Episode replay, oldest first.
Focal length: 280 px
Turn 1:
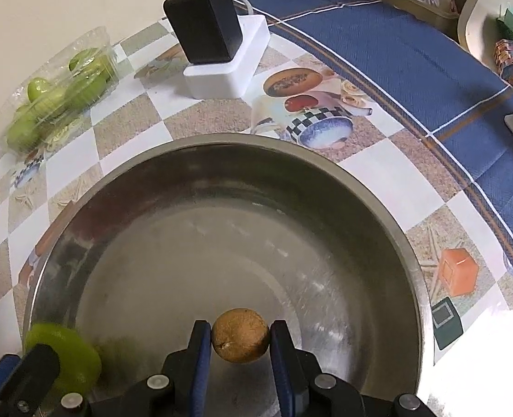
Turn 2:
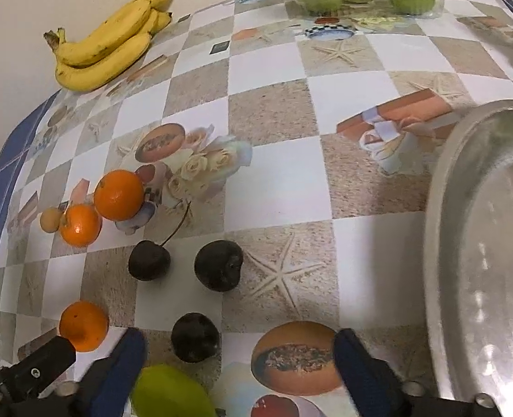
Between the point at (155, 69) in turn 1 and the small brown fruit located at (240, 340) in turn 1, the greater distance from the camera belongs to the point at (155, 69) in turn 1.
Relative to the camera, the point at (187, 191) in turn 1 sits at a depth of 177 mm.
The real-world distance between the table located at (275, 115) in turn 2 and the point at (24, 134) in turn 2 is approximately 548 mm.
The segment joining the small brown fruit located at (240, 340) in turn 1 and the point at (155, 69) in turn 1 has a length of 290 mm.
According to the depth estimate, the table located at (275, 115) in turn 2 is 203 mm from the camera.
